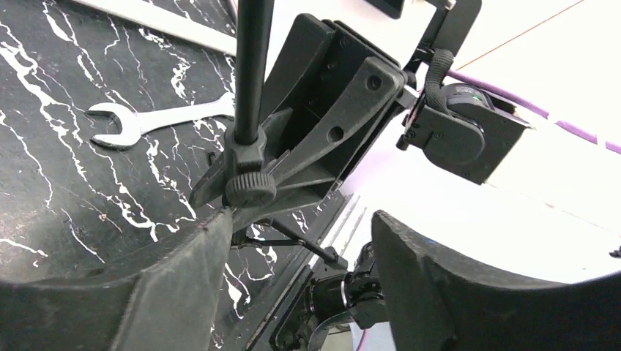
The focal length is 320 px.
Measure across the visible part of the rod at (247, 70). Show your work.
Physical size ≈ 1.0 cm
Edges: (236, 69), (265, 73)
Apparent size = √((265 - 236)² + (73 - 69)²) = 29 px
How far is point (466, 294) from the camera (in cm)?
6.5
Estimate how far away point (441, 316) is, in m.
0.076
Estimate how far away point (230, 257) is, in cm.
35.7
